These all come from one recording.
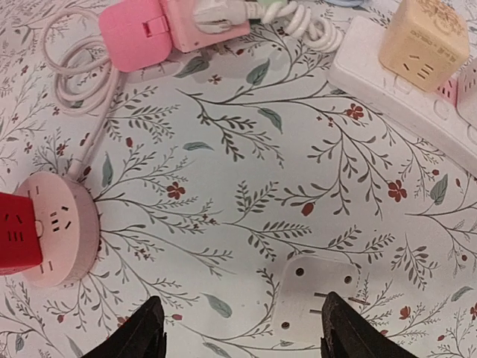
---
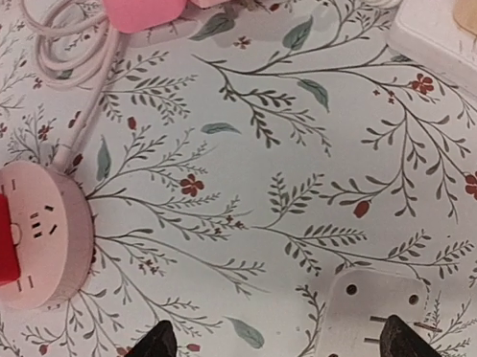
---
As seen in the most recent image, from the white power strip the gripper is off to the left.
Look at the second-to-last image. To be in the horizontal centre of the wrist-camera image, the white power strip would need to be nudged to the left.
